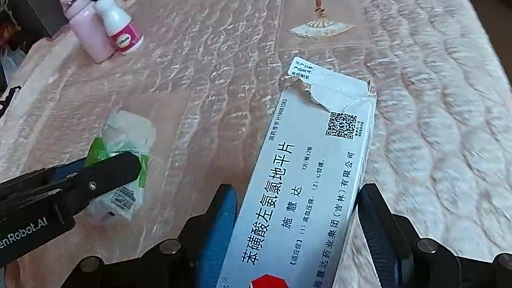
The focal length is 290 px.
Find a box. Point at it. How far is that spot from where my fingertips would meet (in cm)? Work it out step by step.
Where the fingertips would meet: at (294, 198), depth: about 12.9 cm
Box: at (309, 198), depth: about 10.5 cm
Ahead = object depth - fingertip depth = 10.5 - 12.9 = -2.4 cm
Right of the fingertips: about 0.5 cm
Down from the fingertips: about -0.7 cm
Straight-line distance = sqrt(ahead^2 + right^2 + down^2) = sqrt((-2.4)^2 + 0.5^2 + (-0.7)^2) = 2.5 cm
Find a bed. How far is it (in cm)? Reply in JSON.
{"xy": [406, 69], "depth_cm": 23.4}
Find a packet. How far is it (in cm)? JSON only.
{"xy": [124, 143], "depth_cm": 16.4}
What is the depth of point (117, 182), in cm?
14.1
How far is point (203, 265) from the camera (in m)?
0.071
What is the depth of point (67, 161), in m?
0.284
